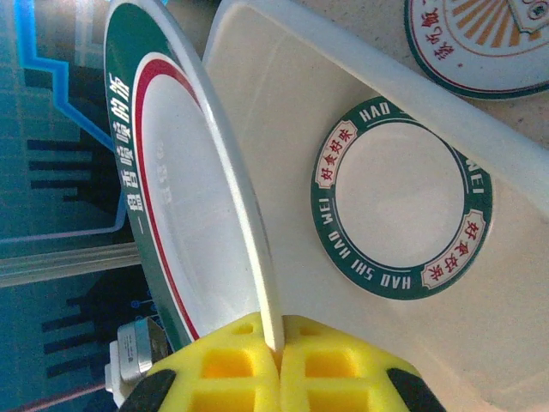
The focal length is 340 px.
1. Can you tell me whether the held plate at (184, 197) or the lettered plate at (403, 193) is closer to the camera? Answer in a sentence.
Pretty sure it's the held plate.
2. Can you tell me whether the surface at (191, 292) or the surface at (413, 344) is closer to the camera? Answer in a sentence.
Pretty sure it's the surface at (191, 292).
3. Can you tell me whether the surface at (137, 79) or the surface at (431, 257) is closer to the camera? Answer in a sentence.
Pretty sure it's the surface at (137, 79).
4. Can you tell me whether the surface at (358, 139) or the surface at (218, 323) is closer to the camera? Answer in a sentence.
Pretty sure it's the surface at (218, 323).
5. Are the camera and the surface at (408, 124) less than 7 in apart?
no
6. The lettered plate at (403, 193) to the held plate at (184, 197), how far? Tell me briefly.
roughly 8.3 in
